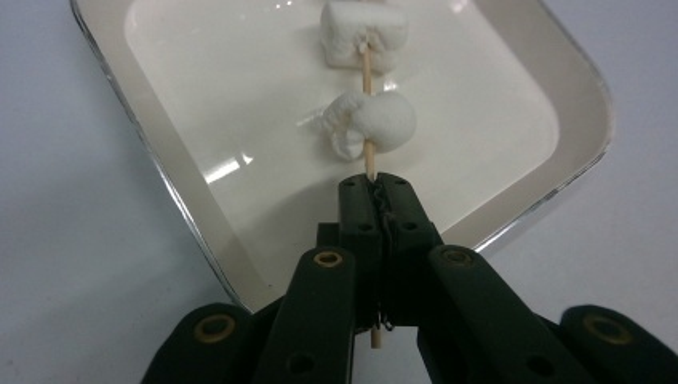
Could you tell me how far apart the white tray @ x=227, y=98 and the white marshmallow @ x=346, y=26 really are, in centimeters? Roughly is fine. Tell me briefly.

Roughly 5 cm in a straight line.

